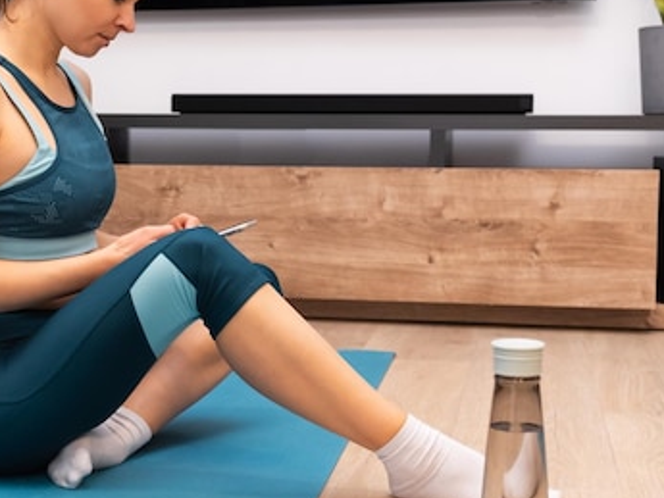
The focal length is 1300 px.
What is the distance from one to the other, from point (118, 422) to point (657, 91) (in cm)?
192

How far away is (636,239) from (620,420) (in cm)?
99

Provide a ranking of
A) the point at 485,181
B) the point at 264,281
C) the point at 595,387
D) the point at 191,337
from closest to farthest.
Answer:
the point at 264,281
the point at 191,337
the point at 595,387
the point at 485,181

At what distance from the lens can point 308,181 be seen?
10.8 feet

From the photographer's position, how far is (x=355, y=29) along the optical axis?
368 centimetres

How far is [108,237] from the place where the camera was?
202 centimetres

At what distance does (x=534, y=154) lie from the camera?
11.9 feet

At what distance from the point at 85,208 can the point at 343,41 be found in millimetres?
2041

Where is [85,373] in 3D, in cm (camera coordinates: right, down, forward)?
(-31, 16, 162)

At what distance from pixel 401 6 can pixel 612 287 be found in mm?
1013

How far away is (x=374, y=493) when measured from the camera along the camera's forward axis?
177 cm

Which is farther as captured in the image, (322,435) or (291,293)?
(291,293)

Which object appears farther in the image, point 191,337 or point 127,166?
point 127,166

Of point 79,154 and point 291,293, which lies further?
point 291,293

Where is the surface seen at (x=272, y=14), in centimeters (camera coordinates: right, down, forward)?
(-17, -67, 371)

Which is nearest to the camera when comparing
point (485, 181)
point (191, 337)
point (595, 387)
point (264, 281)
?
point (264, 281)

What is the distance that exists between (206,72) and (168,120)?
1.33 feet

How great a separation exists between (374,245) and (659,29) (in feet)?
2.90

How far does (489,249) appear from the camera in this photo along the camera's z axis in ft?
10.7

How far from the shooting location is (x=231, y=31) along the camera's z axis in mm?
3729

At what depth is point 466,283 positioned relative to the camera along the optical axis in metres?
3.27

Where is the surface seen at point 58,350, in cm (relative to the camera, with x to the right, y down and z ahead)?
(-34, 13, 162)

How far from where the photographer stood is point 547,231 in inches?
127
